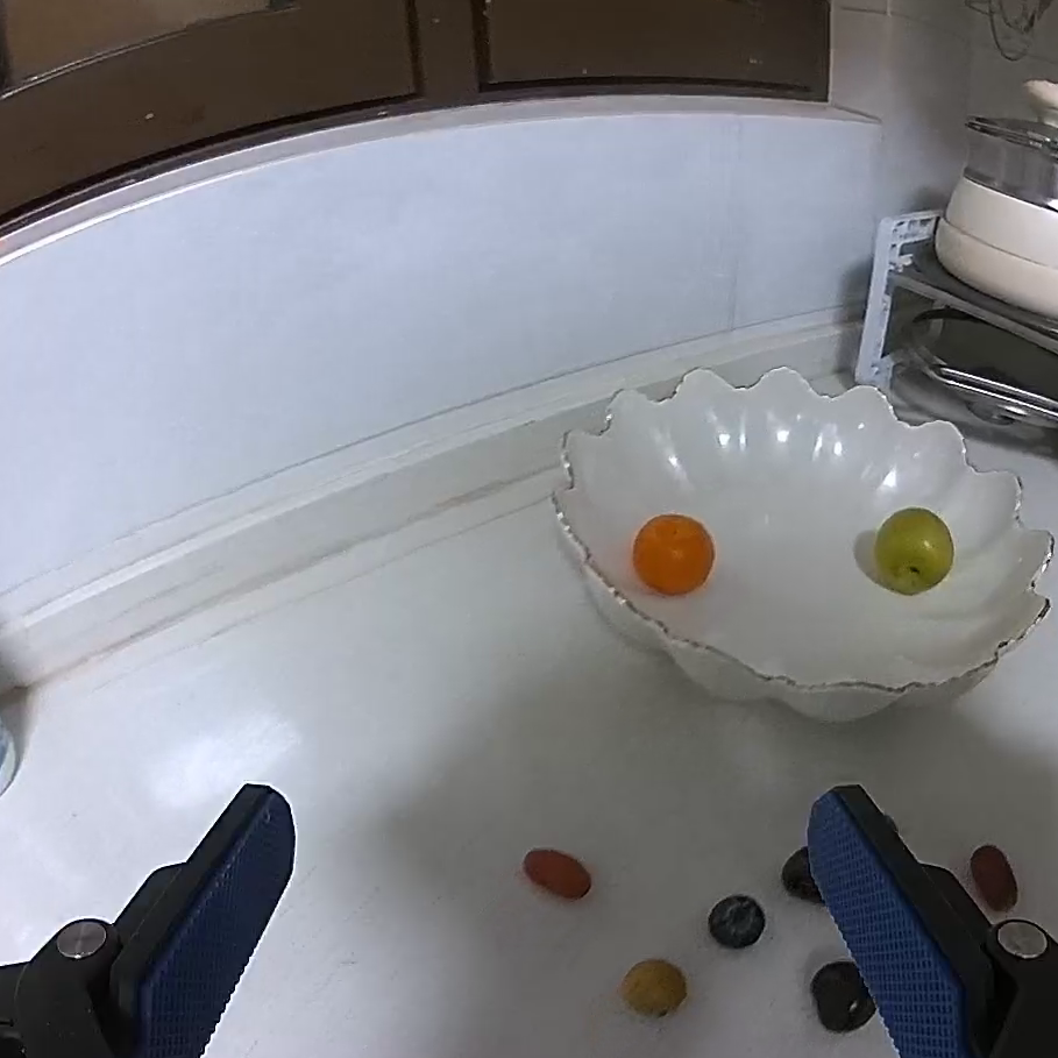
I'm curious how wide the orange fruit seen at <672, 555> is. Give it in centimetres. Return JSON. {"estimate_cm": 4.6}
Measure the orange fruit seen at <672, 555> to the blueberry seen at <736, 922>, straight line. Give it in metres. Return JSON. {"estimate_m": 0.195}
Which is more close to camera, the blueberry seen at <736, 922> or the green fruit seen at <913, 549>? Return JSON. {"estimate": "blueberry"}
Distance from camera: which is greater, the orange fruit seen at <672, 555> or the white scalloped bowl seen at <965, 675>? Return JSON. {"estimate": "orange fruit"}
